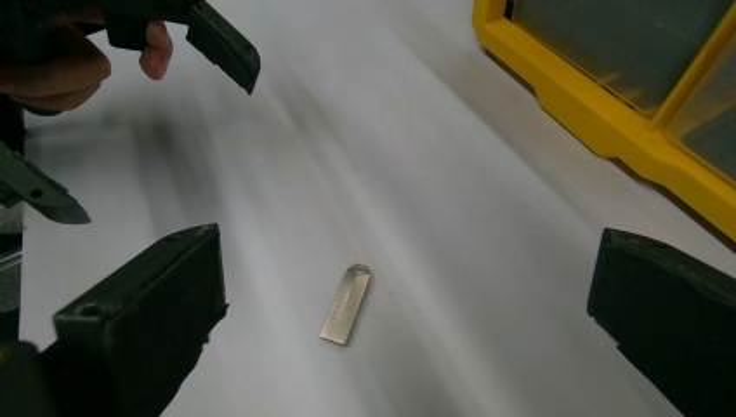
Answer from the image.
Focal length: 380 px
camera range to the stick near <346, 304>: 17.8 centimetres.
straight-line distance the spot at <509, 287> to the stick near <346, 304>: 7.7 centimetres.
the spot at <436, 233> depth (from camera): 19.6 centimetres.
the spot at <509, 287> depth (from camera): 17.6 centimetres.
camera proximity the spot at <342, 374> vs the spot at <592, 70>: The spot at <342, 374>.
